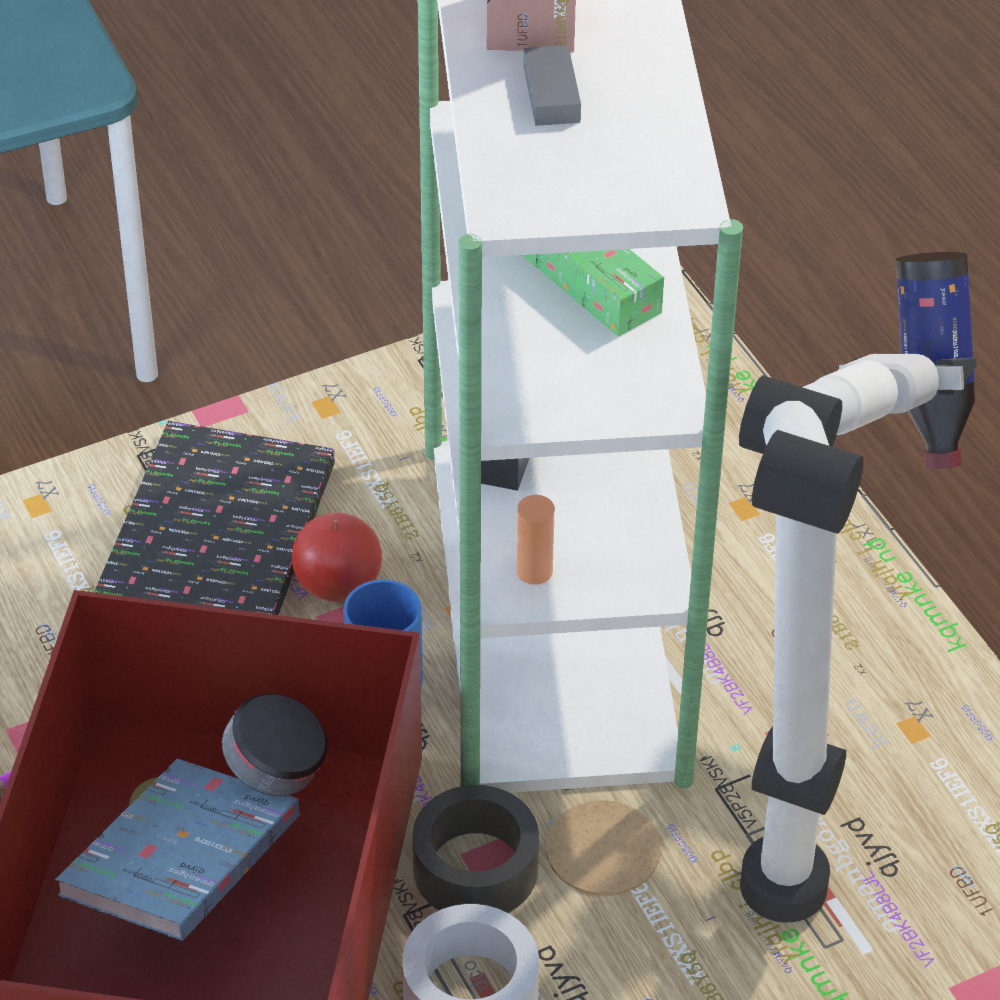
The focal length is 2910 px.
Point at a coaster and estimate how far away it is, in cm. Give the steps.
Pixel: (603, 848)
Opposite edges: (546, 848), (660, 848)
Span in pixels = 660 - 546 = 114 px
Real span: about 9.8 cm
Depth = focal length * real span / span in pixels = 2910 * 9.8 / 114 = 250.2 cm
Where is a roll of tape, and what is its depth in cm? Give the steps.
Pixel: (470, 938)
Opposite edges: (403, 952), (537, 952)
Span in pixels = 537 - 403 = 134 px
Real span: about 11.0 cm
Depth = focal length * real span / span in pixels = 2910 * 11.0 / 134 = 238.9 cm
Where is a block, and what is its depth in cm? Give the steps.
Pixel: (552, 85)
Opposite edges: (528, 90), (575, 80)
Span in pixels = sqrt((575 - 528)^2 + (90 - 80)^2) = 48 px
Real span: about 3.7 cm
Depth = focal length * real span / span in pixels = 2910 * 3.7 / 48 = 224.3 cm
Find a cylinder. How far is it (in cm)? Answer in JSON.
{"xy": [535, 539], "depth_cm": 238.1}
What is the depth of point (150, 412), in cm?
372.8
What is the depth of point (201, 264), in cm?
392.2
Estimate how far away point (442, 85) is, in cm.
419.0
